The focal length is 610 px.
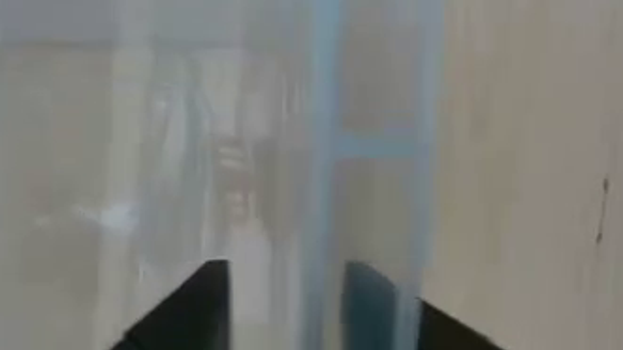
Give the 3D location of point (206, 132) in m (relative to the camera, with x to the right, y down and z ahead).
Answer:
(-0.039, -0.015, 0.218)

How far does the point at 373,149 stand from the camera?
217 millimetres

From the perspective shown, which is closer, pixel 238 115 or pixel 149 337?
pixel 149 337

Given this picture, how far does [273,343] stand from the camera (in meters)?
0.225

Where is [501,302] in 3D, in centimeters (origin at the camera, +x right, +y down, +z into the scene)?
(6.4, 4.4, 22.2)

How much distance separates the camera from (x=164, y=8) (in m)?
0.214

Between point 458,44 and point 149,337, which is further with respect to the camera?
point 458,44

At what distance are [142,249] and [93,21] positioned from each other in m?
0.087

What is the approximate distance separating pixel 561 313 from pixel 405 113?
0.086 meters

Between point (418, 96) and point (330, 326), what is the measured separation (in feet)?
0.284

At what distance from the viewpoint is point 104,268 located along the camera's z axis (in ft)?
0.738

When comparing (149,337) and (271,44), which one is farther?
(271,44)

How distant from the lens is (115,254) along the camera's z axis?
22.4cm

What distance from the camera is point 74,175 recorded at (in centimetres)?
22.1

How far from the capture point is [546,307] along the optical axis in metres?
0.221

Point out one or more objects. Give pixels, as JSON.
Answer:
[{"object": "clear plastic bin wall", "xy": [317, 125]}]

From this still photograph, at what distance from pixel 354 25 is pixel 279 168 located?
0.181 feet

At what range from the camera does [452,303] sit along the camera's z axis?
0.729 ft
